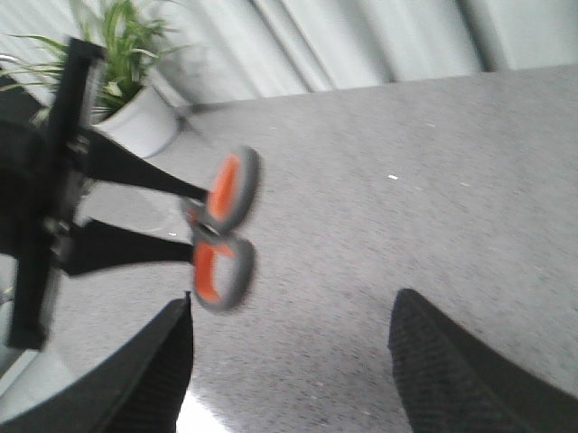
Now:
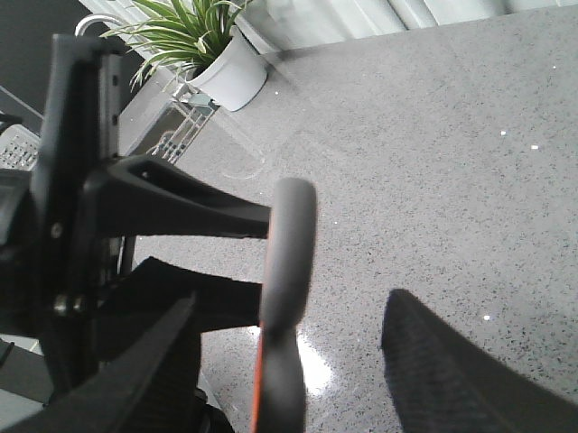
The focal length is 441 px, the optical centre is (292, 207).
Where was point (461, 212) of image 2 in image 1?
[361, 243]
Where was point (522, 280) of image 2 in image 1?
hidden
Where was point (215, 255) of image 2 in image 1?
[120, 300]
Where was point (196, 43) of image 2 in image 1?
[105, 87]
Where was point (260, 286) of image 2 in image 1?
moved
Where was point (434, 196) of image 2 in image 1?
[339, 230]
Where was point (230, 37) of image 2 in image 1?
[142, 86]
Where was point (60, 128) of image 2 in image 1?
moved
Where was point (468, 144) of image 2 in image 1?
[365, 186]
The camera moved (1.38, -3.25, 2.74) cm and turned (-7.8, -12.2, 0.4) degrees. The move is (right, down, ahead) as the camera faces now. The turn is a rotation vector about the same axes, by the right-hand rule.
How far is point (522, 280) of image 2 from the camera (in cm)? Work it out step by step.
Match in image 1: hidden, so can't triangulate
Depth by eye: about 37.8 cm
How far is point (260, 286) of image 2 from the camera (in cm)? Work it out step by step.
Match in image 1: it moved, so can't triangulate
Depth by eye: about 20.0 cm
